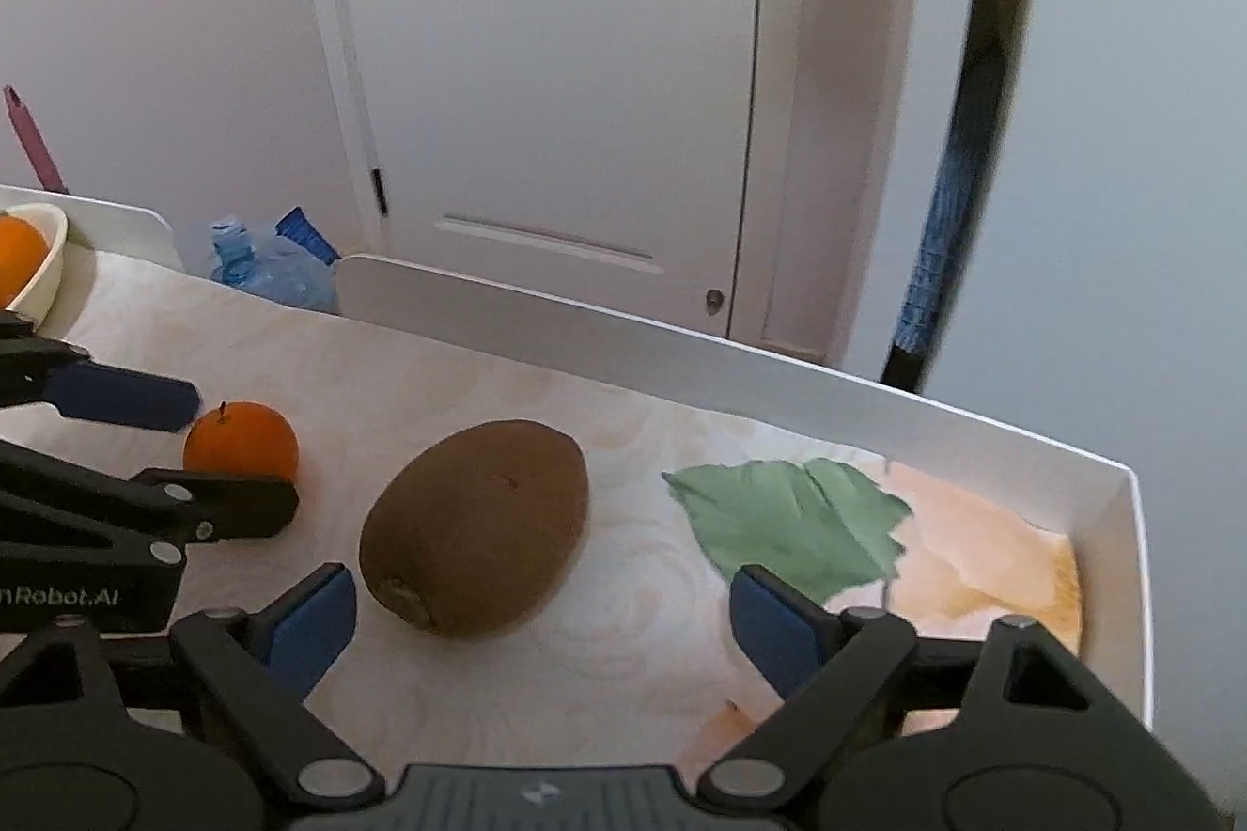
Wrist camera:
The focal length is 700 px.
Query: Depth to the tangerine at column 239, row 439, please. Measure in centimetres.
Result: 18.9 centimetres
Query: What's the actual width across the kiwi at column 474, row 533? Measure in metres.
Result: 0.048 metres
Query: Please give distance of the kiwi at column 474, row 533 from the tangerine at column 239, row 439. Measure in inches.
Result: 3.2 inches
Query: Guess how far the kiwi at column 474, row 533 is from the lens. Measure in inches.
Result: 6.1 inches
